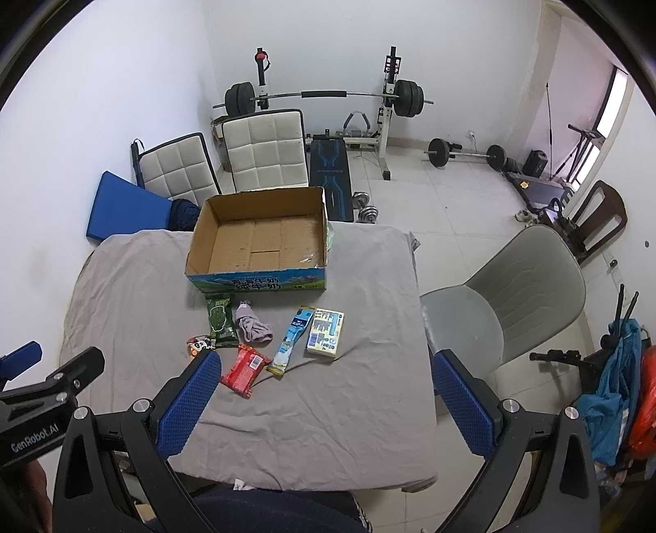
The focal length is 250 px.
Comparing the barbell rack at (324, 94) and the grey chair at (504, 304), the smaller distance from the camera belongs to the grey chair.
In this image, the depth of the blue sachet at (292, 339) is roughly 53 centimetres.
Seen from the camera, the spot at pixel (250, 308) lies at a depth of 56 centimetres.
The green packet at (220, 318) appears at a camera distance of 54 centimetres.
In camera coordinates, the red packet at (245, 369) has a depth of 49 centimetres.
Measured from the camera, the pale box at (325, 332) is 51 centimetres away.
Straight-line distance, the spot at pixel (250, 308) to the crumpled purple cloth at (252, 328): 6 centimetres.
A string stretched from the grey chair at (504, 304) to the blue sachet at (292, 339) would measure 83 centimetres.
